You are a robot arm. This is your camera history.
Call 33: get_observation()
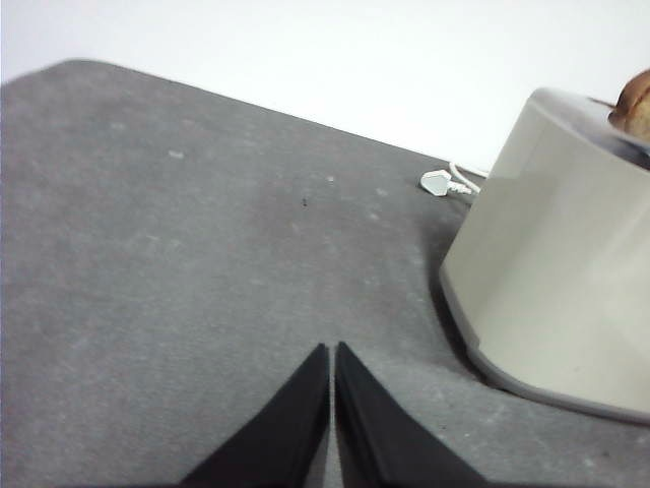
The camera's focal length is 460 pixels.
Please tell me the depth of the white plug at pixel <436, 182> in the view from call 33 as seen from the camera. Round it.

around 62 cm

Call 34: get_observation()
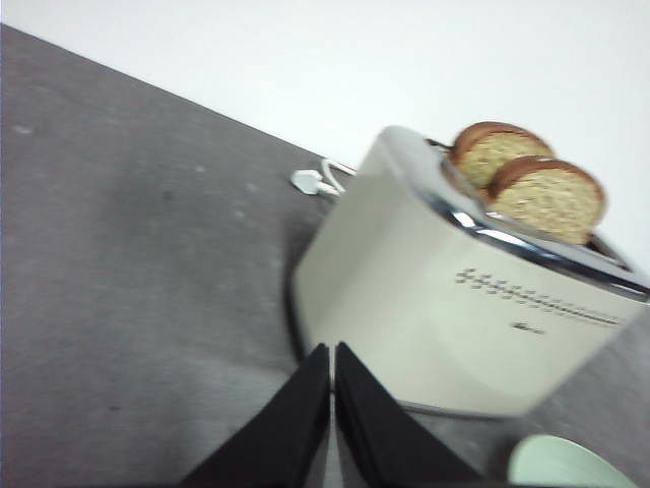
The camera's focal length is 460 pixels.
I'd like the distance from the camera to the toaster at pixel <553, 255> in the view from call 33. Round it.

around 27 cm

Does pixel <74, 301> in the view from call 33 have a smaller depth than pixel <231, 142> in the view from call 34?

yep

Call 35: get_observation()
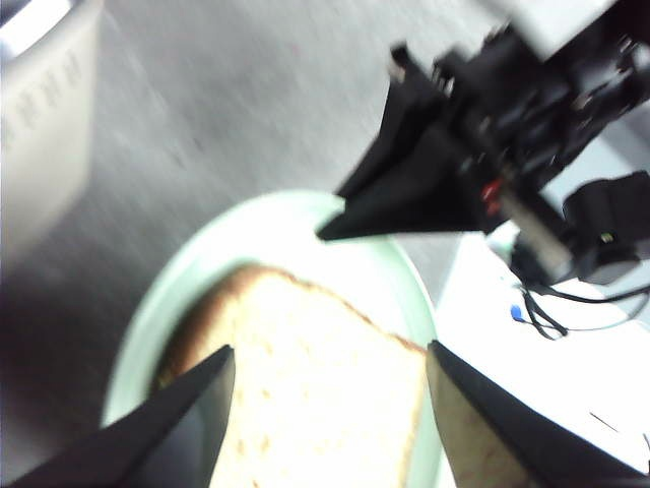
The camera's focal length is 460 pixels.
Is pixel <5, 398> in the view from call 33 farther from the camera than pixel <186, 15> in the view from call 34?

nope

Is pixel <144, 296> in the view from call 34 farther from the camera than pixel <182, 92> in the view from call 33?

nope

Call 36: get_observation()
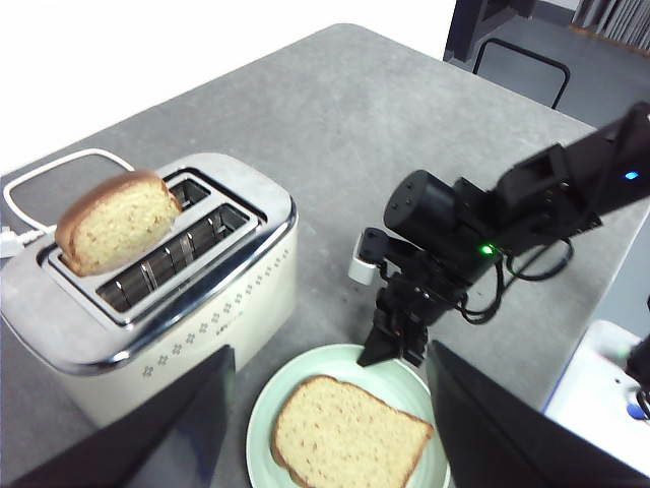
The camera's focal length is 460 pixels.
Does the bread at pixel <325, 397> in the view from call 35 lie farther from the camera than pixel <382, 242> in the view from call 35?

nope

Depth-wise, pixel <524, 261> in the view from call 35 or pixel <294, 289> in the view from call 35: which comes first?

pixel <294, 289> in the view from call 35

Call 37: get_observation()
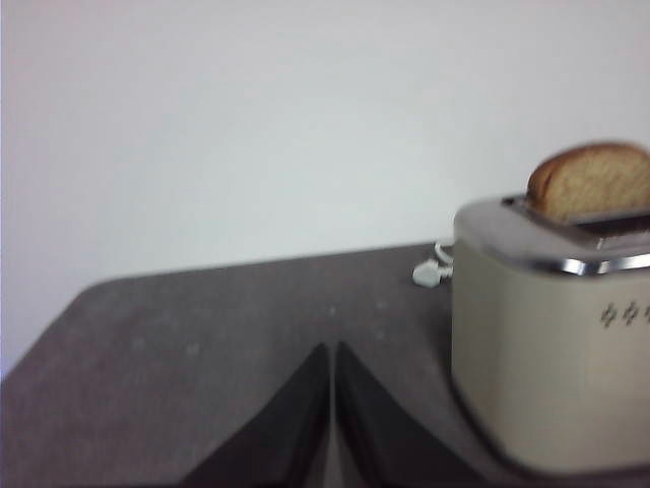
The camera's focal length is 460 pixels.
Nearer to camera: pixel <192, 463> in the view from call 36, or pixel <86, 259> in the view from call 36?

pixel <192, 463> in the view from call 36

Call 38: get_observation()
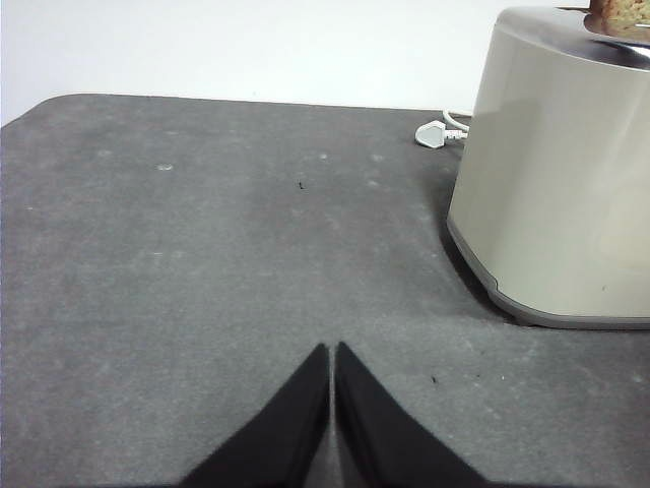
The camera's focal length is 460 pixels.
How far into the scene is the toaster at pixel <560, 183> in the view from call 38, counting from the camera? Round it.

around 26 cm

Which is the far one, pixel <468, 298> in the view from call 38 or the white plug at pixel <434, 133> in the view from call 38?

the white plug at pixel <434, 133> in the view from call 38

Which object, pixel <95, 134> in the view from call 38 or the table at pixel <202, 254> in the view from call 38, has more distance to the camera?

pixel <95, 134> in the view from call 38

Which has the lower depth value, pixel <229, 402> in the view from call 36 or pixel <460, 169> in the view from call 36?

pixel <229, 402> in the view from call 36

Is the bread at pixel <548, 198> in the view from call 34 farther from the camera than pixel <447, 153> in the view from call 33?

nope

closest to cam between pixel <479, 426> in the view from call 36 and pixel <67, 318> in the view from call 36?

pixel <479, 426> in the view from call 36

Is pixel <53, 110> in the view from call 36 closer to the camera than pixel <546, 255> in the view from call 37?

nope

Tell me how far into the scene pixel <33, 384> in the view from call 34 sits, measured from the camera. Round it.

around 27 cm

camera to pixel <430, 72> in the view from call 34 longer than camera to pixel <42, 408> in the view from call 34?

yep

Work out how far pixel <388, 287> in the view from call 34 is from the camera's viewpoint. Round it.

around 31 cm

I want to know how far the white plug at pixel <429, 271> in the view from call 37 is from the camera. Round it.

around 65 cm

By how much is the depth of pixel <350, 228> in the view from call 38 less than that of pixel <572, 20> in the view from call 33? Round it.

25 cm

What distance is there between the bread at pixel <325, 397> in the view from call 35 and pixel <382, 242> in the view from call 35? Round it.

around 9 cm

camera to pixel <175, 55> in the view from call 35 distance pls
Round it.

around 40 cm

